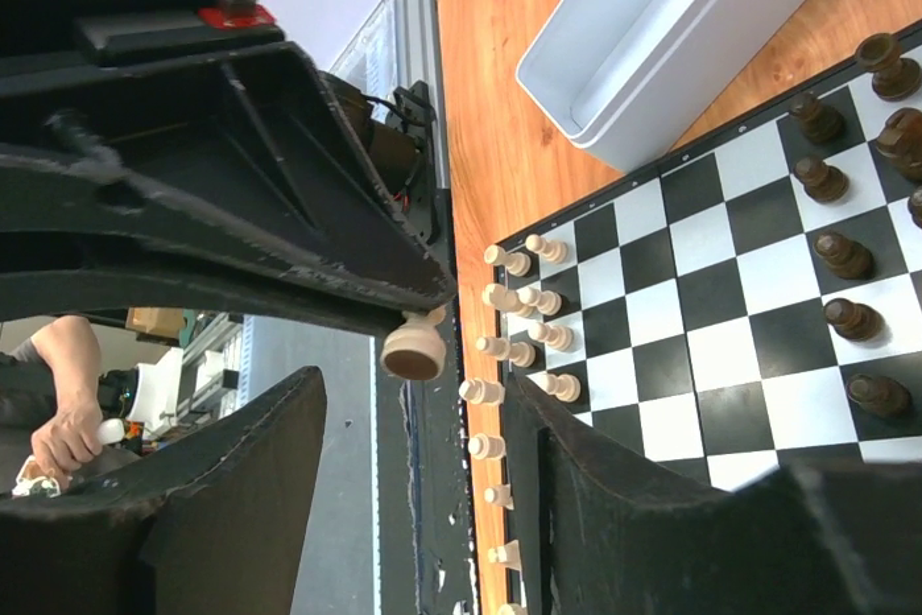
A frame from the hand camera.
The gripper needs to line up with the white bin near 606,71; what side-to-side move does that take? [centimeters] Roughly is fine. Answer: right: 13
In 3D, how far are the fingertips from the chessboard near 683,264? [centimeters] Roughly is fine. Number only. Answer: 21
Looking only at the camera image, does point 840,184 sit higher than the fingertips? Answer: yes
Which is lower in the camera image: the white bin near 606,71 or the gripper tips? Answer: the gripper tips
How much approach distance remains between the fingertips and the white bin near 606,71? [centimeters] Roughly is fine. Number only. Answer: 30
